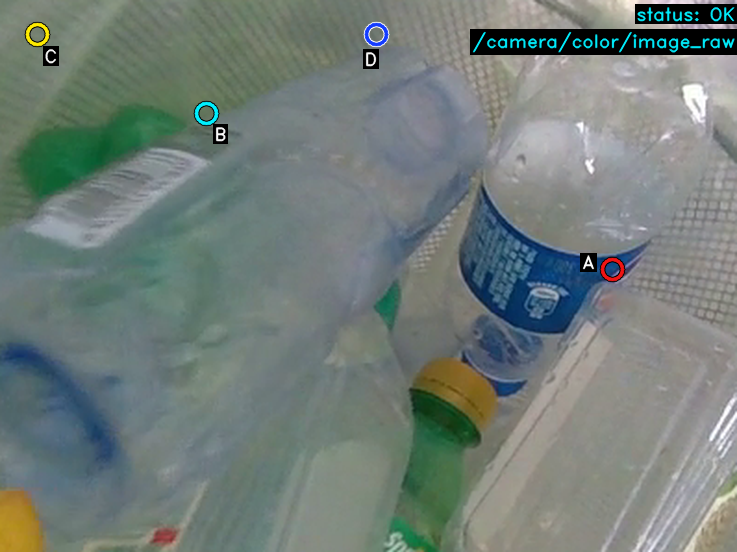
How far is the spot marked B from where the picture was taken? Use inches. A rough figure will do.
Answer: 9 in.
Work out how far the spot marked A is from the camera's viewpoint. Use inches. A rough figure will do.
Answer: Roughly 8 in.
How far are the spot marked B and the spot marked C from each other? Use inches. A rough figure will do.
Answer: Roughly 3 in in a straight line.
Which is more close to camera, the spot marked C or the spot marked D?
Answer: That's the spot marked C.
